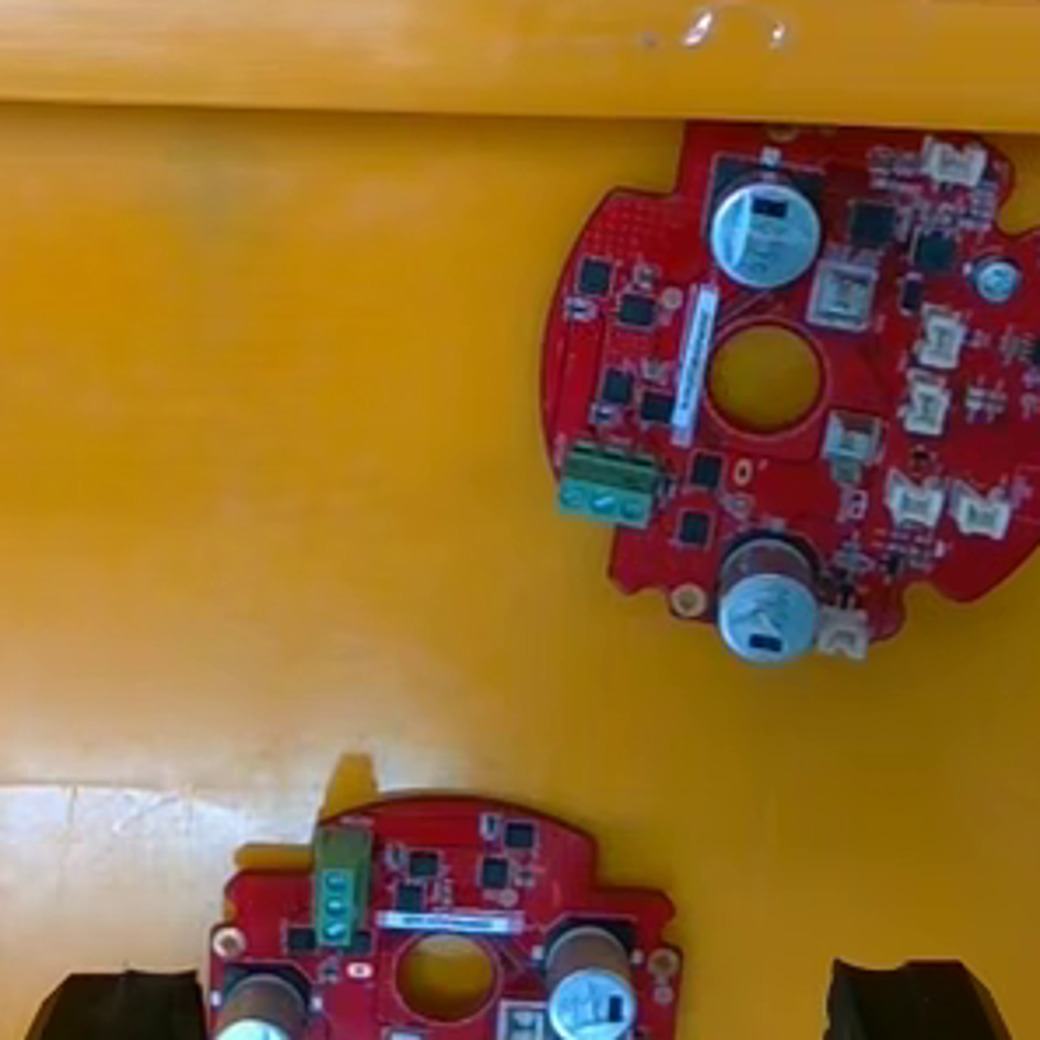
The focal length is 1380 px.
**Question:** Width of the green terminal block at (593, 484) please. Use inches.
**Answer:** approximately 0.4 in

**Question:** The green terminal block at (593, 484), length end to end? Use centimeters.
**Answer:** approximately 1.6 cm

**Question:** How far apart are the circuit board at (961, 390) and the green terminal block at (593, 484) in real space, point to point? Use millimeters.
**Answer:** approximately 61 mm

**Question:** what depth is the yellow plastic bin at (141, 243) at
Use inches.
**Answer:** approximately 8.9 in

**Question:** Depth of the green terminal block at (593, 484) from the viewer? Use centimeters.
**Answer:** approximately 22.5 cm

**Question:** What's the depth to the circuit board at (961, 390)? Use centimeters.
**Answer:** approximately 22.1 cm

